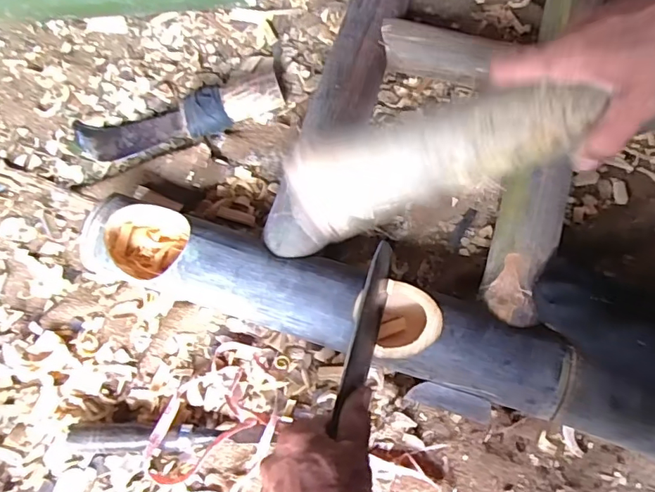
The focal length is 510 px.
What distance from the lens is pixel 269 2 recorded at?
2.049 feet

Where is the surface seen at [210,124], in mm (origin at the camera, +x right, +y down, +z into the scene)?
(-124, -130, 543)

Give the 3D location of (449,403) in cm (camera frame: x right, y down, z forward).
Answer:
(10.9, 14.0, 45.5)

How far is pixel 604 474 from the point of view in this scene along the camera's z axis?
45.6 cm

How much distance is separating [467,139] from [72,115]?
45.5 cm

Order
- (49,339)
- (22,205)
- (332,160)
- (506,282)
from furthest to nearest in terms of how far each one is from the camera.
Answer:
1. (22,205)
2. (49,339)
3. (506,282)
4. (332,160)

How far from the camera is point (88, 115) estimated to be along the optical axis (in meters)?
0.579

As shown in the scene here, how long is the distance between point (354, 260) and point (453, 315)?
12.6cm

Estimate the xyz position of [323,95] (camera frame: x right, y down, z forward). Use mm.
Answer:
(-3, -150, 509)

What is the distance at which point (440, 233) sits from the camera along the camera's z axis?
20.99 inches

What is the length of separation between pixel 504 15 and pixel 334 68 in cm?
24.6

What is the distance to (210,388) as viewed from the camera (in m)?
0.485

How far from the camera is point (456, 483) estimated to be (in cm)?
45.7

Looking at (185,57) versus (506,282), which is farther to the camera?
(185,57)

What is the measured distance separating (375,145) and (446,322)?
170 mm

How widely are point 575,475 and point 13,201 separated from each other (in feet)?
2.031

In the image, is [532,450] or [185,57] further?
[185,57]

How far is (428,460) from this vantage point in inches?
18.23

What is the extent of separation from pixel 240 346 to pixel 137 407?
0.358 ft

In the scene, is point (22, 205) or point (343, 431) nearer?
point (343, 431)

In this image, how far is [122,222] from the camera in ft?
1.695

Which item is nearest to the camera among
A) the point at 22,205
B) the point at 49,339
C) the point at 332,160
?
the point at 332,160

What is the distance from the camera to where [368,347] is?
17.42 inches
